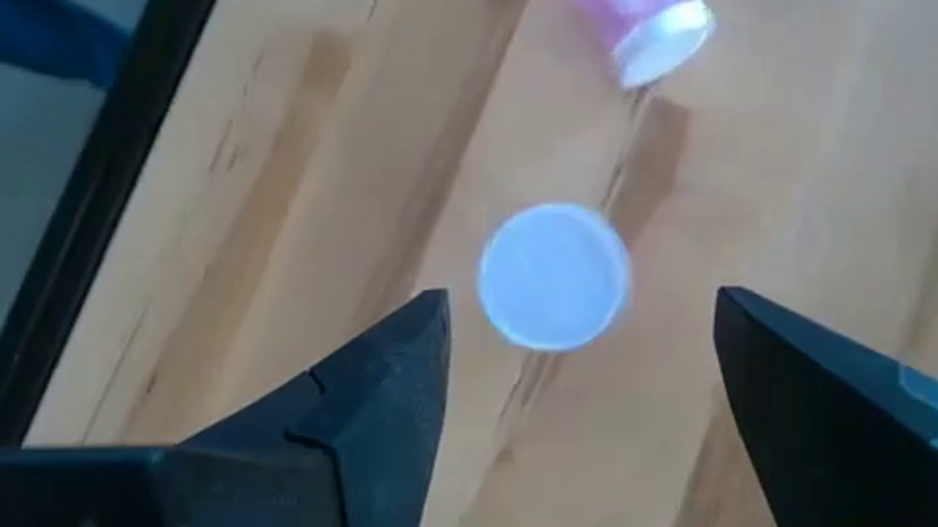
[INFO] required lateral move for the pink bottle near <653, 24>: right
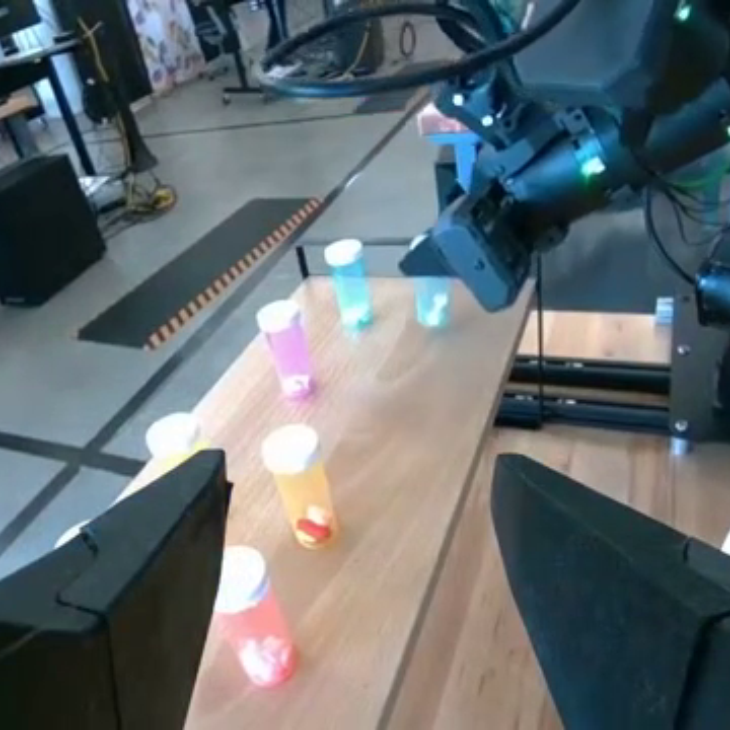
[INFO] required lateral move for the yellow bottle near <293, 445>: left
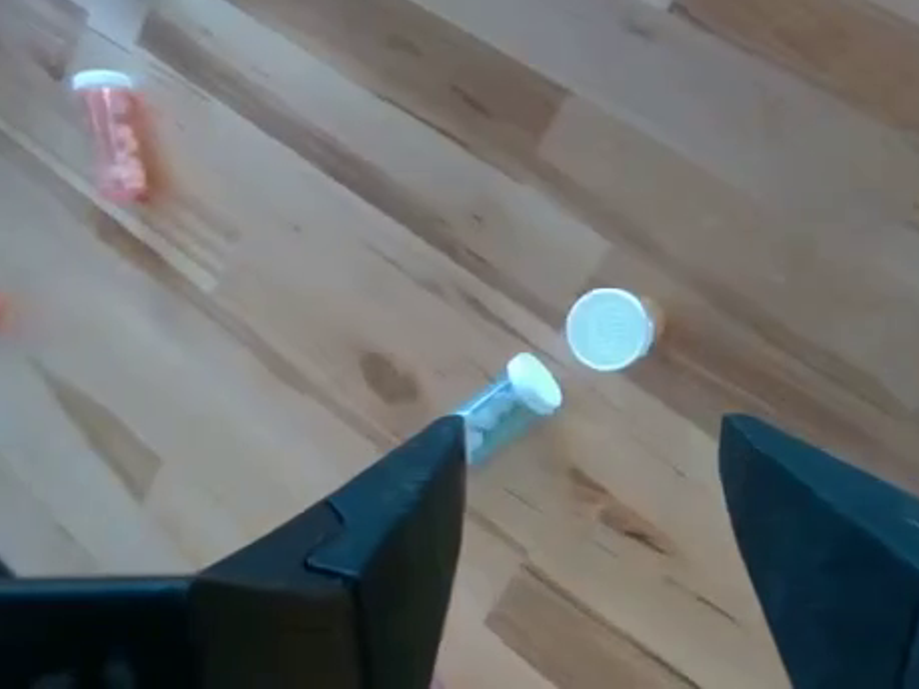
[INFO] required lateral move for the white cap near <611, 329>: right
